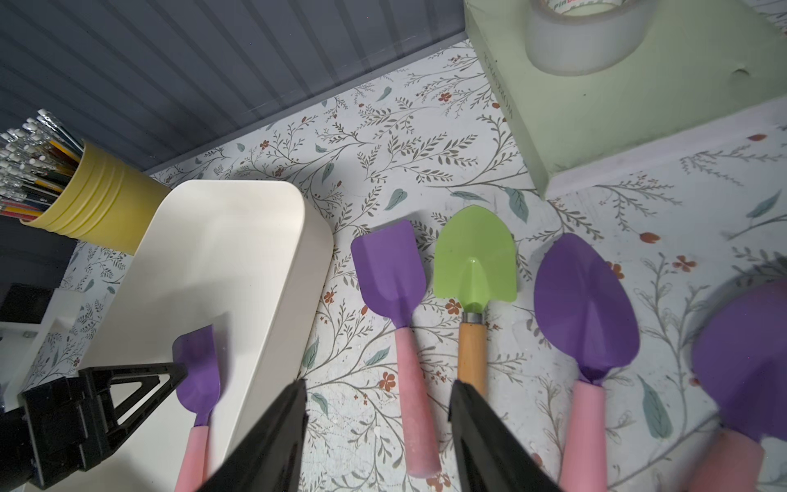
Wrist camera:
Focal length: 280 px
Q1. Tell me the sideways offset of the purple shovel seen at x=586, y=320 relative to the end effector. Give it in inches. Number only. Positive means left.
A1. -5.8

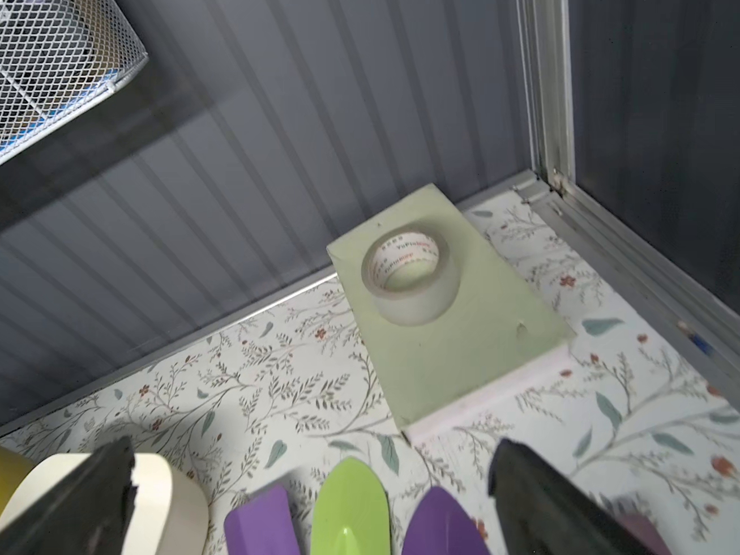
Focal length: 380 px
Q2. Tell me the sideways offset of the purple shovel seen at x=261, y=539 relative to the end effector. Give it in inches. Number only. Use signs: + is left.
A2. 2.2

